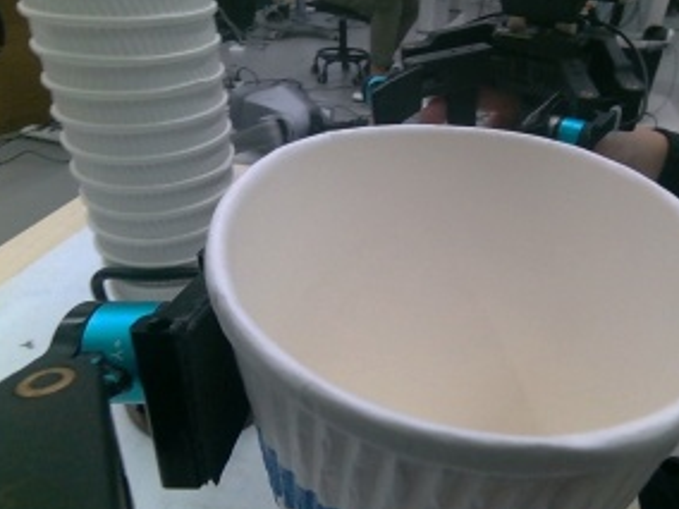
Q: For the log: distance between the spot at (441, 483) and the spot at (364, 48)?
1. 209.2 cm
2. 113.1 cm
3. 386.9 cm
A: 3.
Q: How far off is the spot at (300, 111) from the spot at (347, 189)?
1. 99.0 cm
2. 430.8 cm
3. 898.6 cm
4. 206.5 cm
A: 4.
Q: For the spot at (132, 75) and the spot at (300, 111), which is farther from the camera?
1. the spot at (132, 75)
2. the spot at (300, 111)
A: 2.
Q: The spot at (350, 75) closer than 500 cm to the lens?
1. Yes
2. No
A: 1.
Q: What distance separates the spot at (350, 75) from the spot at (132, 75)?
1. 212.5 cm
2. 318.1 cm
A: 2.
